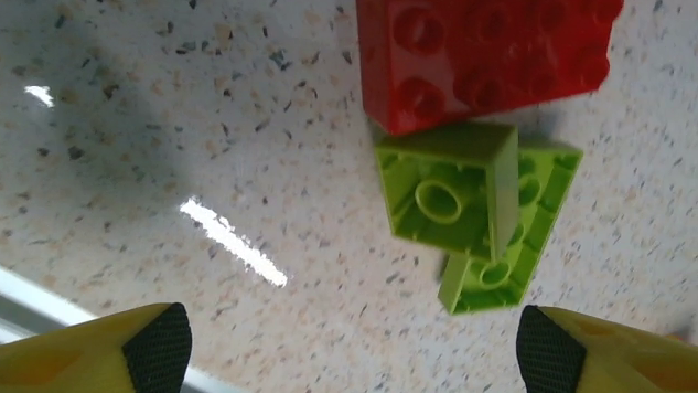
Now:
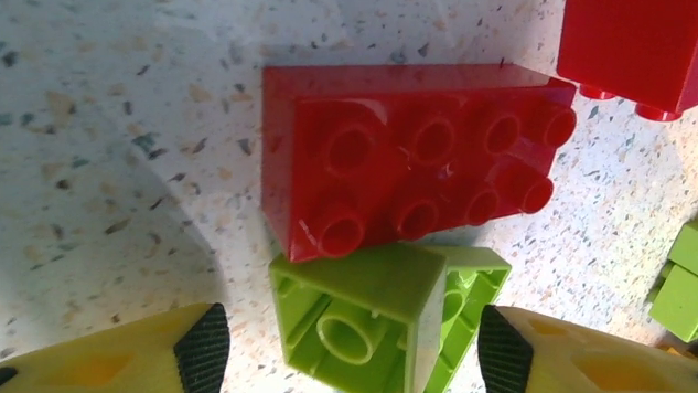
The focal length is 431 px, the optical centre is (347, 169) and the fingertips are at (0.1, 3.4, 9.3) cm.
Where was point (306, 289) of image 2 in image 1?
[404, 161]
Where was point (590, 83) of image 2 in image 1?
out of view
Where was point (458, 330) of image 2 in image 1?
[538, 218]
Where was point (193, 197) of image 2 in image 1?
[313, 100]
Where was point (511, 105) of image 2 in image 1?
out of view
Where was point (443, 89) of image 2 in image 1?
out of view
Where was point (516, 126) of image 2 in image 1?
[565, 8]
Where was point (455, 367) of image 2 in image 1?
[540, 251]
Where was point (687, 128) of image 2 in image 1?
out of view
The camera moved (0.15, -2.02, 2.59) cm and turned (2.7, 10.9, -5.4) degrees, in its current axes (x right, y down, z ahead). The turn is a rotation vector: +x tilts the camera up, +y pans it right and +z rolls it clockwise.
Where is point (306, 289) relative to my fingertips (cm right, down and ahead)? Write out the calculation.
Same point in image 1: (404, 161)
Lens distortion: small
Corrected for the turn = (404, 161) rotated by (-2.7, -10.9, 5.4) degrees = (321, 183)
Parallax in y = 183 − 289 = -106 px
Pixels from centre = 183 − 169 = 14 px
Depth = (focal length × move down − pixels from centre × move ahead) / parallax = (431 × (-2.02) − 14 × 2.59) / (-106) = (-870.62 − 36.26) / (-106) = -906.88 / (-106) = 8.6 cm
Right of the camera = (x − centre x) × depth / focal length = (306 − 347) × 8.6 / 431 = -0.8 cm
Down from the camera = (y − centre y) × depth / focal length = (289 − 169) × 8.6 / 431 = 2.4 cm
Offset = (right, down, depth) − fingertips = (-0.8, 2.4, 8.6) − (0.1, 3.4, 9.3) = (-0.9, -1.0, -0.7) cm
Between the fingers? maybe
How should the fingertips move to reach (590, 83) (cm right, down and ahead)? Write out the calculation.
Same point in image 1: out of view, so can't triangulate
Estimated depth ≈ 10.6 cm
Right of the camera = (x − centre x) × depth / focal length = (590 − 347) × 10.6 / 431 = 6.0 cm
Down from the camera = (y − centre y) × depth / focal length = (83 − 169) × 10.6 / 431 = -2.1 cm
Offset = (right, down, depth) − fingertips = (6.0, -2.1, 10.6) − (0.1, 3.4, 9.3) = (5.9, -5.5, 1.3) cm
Between the fingers? no
